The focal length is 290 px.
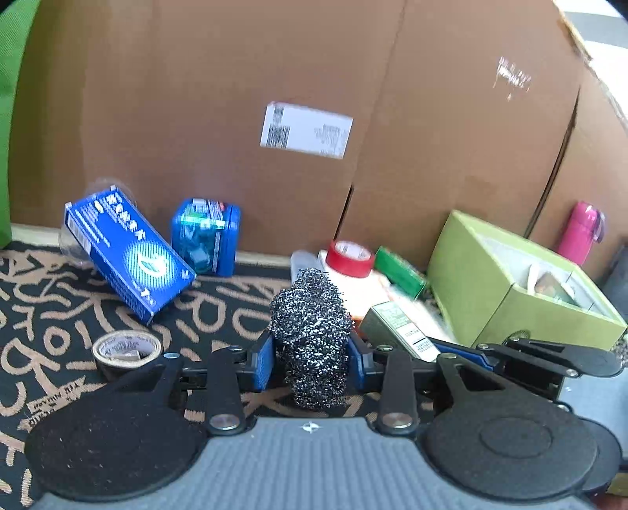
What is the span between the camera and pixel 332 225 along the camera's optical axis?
12.42 inches

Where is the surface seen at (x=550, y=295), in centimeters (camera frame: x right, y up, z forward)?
(35.9, -4.2, 32.8)

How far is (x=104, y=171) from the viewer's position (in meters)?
0.228

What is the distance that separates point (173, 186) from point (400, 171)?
0.234 metres

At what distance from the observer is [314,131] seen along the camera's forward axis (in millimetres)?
254

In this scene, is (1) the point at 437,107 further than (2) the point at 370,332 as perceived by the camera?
Yes

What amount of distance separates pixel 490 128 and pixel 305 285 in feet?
1.029

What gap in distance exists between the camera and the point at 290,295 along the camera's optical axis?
0.444ft

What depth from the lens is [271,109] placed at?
23.5 cm

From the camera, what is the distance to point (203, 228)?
23.0 cm

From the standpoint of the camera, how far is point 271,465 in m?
0.047

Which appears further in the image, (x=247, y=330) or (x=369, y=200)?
(x=369, y=200)

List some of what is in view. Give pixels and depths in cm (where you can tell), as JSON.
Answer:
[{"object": "patterned mat", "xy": [47, 298]}, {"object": "steel wool scrubber", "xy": [310, 334], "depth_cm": 12.1}, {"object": "blue box", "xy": [128, 257], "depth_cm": 18.4}, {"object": "blue tin", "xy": [206, 235], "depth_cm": 23.4}, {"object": "cardboard wall", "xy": [236, 98], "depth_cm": 22.3}]

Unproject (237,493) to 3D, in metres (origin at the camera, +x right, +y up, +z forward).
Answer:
(-0.013, -0.040, 0.039)

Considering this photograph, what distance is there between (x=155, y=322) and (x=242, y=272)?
104 millimetres

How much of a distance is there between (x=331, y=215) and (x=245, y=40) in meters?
0.199

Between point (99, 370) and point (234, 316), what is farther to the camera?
point (234, 316)

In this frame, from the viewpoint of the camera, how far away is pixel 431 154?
28.7 centimetres
